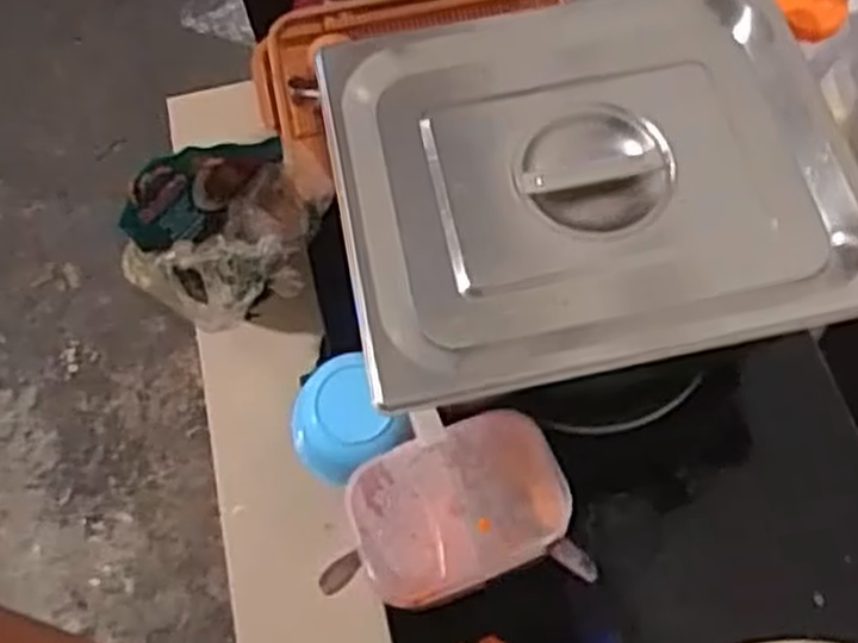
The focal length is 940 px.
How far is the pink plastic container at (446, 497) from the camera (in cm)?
63.5
